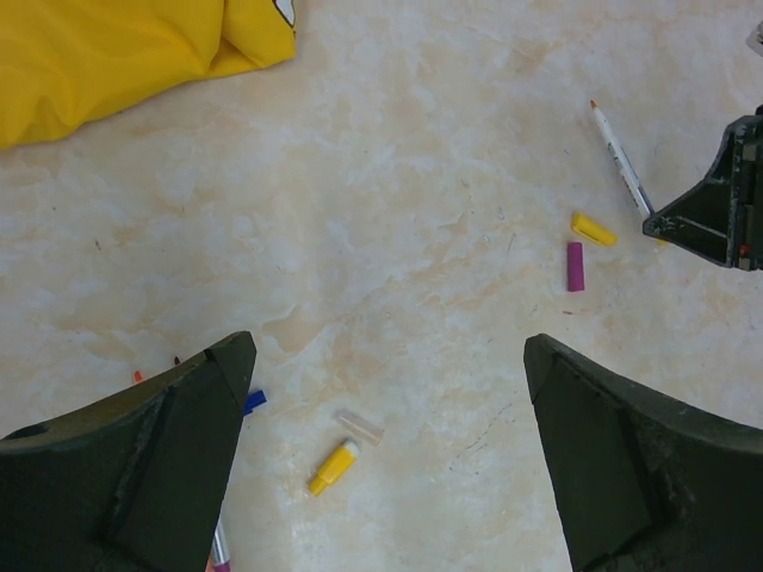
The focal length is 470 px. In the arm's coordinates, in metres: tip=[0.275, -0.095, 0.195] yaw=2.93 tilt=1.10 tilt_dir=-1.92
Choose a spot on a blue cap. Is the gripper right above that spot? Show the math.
Blue cap: pixel (258, 402)
Where the gripper would land: (327, 368)
Offset right in the image ≈ -0.045 m
Offset up in the image ≈ -0.022 m
Image right, in the arm's axes = (cos(yaw), sin(yaw)) = (cos(2.93), sin(2.93)) = (-0.978, 0.210)
Image up, in the arm's axes = (-sin(yaw), cos(yaw)) = (-0.210, -0.978)
Move = offset right * image right + offset up * image up = -0.045 * (-0.978, 0.210) + (-0.022) * (-0.210, -0.978) = (0.049, 0.012) m
New position = tip + move = (0.275, -0.095) + (0.049, 0.012) = (0.324, -0.083) m
Distance to move = sqrt(0.049^2 + 0.012^2) = 0.050 m
Lined up (within 0.02 m)? 0.050 >= 0.02, so no
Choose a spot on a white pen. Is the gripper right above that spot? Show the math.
White pen: pixel (621, 160)
Where the gripper would land: (327, 368)
Offset right in the image ≈ 0.258 m
Offset up in the image ≈ 0.184 m
Image right, in the arm's axes = (cos(yaw), sin(yaw)) = (cos(2.93), sin(2.93)) = (-0.978, 0.210)
Image up, in the arm's axes = (-sin(yaw), cos(yaw)) = (-0.210, -0.978)
Move = offset right * image right + offset up * image up = 0.258 * (-0.978, 0.210) + 0.184 * (-0.210, -0.978) = (-0.291, -0.126) m
New position = tip + move = (0.275, -0.095) + (-0.291, -0.126) = (-0.016, -0.221) m
Distance to move = sqrt((-0.291)^2 + (-0.126)^2) = 0.317 m
Lined up (within 0.02 m)? 0.317 >= 0.02, so no
